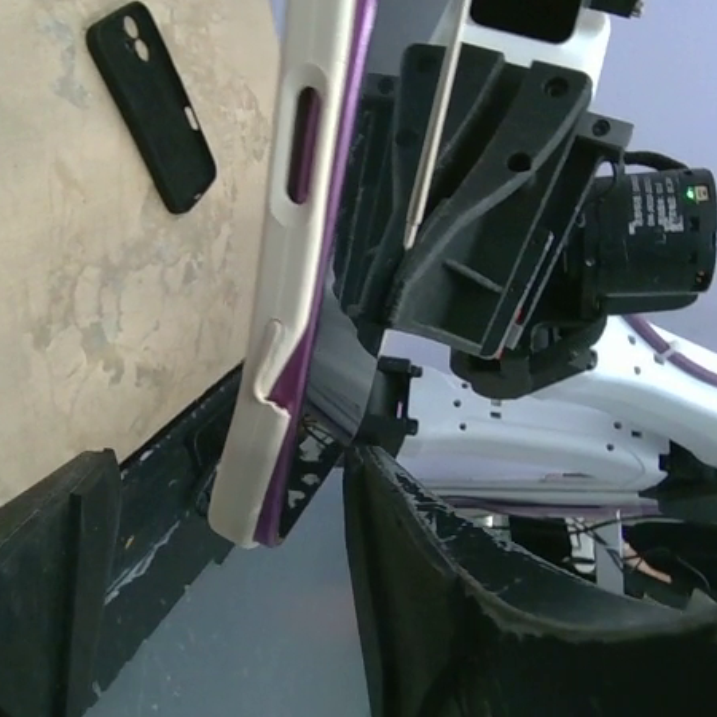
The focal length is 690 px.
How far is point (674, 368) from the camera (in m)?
0.418
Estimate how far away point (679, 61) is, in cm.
61.6
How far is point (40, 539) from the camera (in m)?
0.096
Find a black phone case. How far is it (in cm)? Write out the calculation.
Location: (144, 83)
Edge pixels: (111, 15), (201, 197)
Span in pixels = sqrt((201 - 111)^2 + (197 - 15)^2) = 203 px
Physical span ≈ 14.9 cm
Distance = focal length * physical span / span in pixels = 690 * 14.9 / 203 = 50.6 cm
